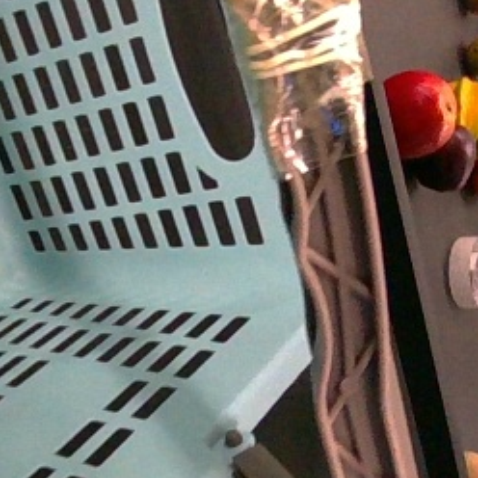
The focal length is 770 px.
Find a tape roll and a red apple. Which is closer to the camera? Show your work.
Tape roll: at (469, 257), depth ≈ 108.8 cm
Red apple: at (421, 101), depth ≈ 86.1 cm
Compare the depths: 86.1 < 108.8
Closer: red apple
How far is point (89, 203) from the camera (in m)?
0.405
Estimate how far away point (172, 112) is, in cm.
35.7
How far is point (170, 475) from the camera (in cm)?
26.8
